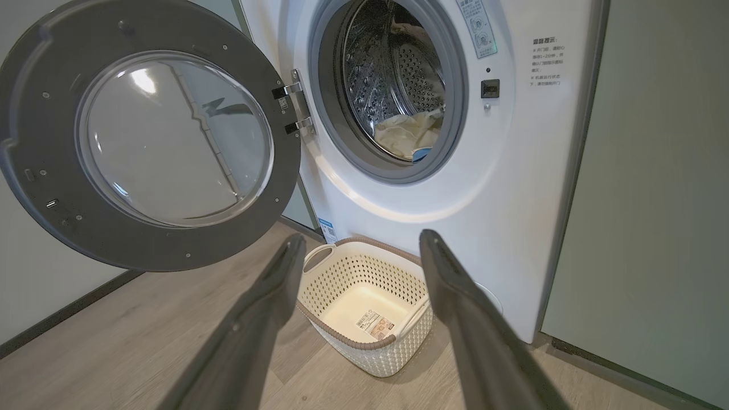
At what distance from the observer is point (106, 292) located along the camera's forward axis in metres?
0.993

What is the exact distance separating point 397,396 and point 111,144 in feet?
2.004

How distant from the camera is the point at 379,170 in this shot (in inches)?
21.55

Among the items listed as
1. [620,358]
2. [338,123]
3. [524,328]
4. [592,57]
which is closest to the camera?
[592,57]

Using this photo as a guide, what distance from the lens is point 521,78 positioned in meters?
0.284

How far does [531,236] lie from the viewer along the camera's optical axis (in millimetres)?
373

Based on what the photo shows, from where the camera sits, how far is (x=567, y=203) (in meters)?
0.321

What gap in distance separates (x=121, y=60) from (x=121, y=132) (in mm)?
100

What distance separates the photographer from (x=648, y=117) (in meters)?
0.233

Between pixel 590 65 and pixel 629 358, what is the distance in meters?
0.399

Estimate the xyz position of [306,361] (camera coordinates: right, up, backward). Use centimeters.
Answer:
(-11.8, -33.5, -58.4)

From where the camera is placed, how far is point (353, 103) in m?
0.603

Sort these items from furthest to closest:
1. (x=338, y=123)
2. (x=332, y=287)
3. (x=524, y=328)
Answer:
(x=332, y=287) → (x=338, y=123) → (x=524, y=328)

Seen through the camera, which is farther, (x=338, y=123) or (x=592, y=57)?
(x=338, y=123)

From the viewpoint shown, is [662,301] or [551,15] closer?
[551,15]

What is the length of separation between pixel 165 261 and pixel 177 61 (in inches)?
12.84

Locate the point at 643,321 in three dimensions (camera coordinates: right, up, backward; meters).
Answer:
(0.350, -0.146, -0.326)

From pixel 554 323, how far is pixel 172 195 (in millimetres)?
651

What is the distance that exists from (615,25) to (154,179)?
23.56 inches

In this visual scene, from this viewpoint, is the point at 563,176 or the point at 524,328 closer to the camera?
the point at 563,176

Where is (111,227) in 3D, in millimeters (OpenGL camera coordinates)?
(-375, -36, -405)

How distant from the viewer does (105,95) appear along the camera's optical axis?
1.209 feet

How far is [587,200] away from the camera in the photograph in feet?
0.990
